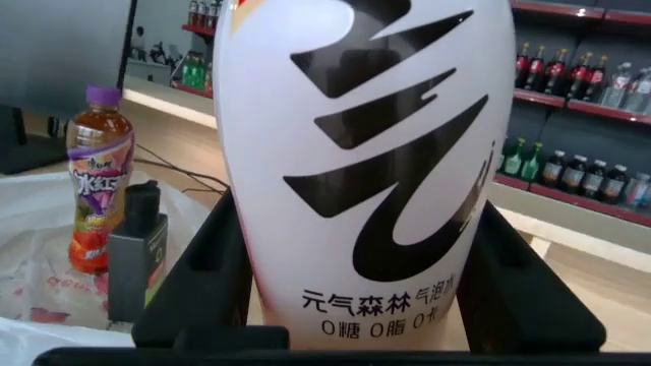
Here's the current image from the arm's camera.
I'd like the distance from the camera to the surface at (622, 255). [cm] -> about 35.3cm
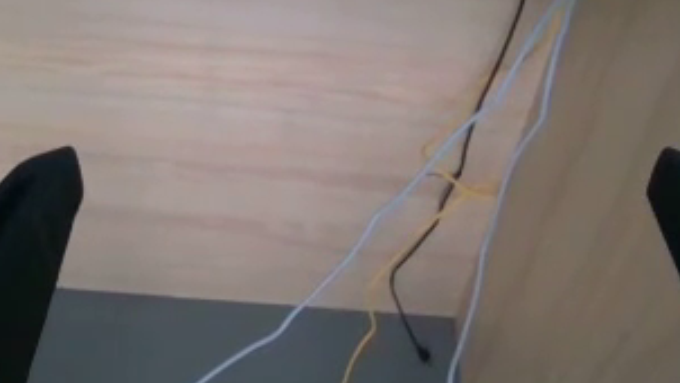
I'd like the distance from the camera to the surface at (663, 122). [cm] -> about 65.7cm
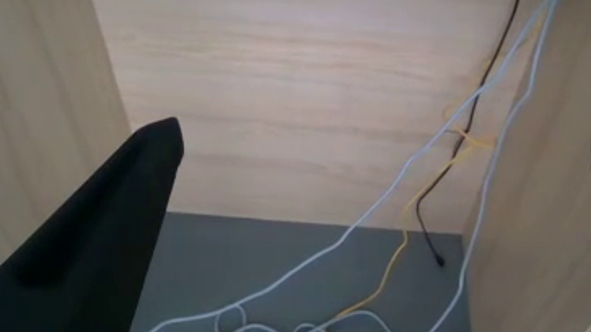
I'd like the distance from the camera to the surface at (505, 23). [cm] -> about 88.4cm
